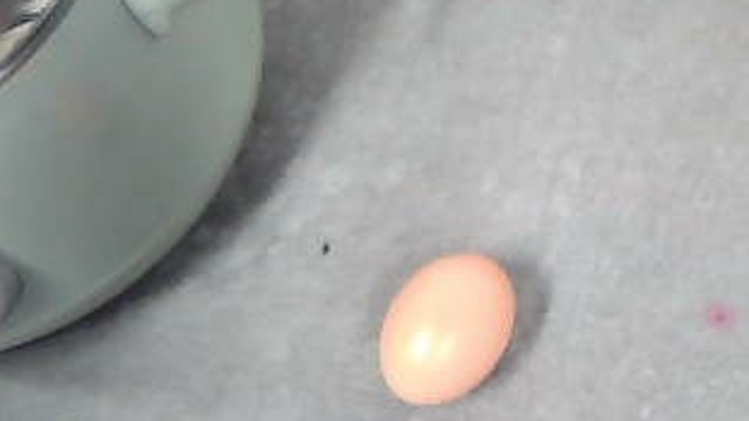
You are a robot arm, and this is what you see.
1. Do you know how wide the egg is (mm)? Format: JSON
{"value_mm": 46}
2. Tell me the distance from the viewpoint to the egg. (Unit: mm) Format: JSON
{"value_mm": 374}
